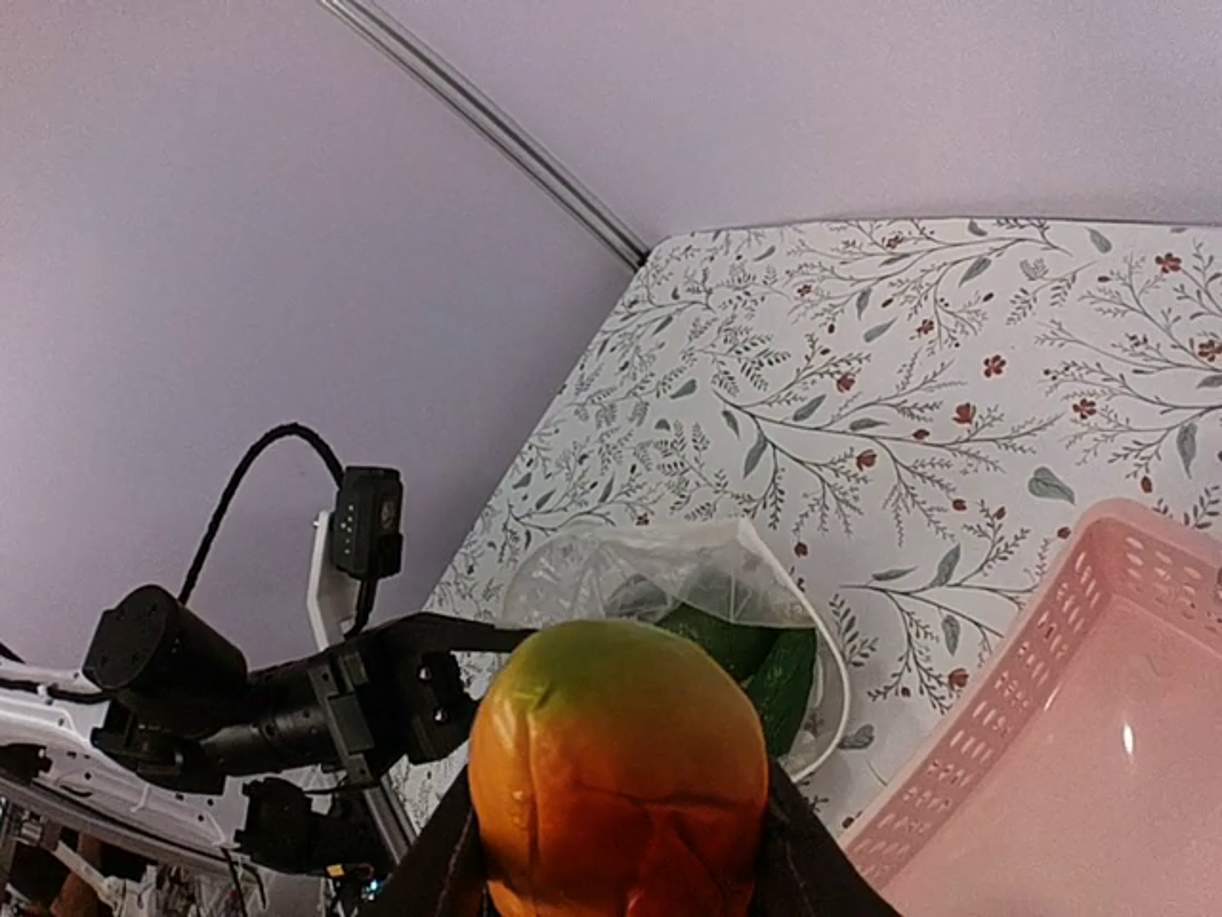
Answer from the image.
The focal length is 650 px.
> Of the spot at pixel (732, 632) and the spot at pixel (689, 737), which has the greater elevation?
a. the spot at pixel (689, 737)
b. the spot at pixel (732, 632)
a
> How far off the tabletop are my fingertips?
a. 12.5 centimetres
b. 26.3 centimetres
b
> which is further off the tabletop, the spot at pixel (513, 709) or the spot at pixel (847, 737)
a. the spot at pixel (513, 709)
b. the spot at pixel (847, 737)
a
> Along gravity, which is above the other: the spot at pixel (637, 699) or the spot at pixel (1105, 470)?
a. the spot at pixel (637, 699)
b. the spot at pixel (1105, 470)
a
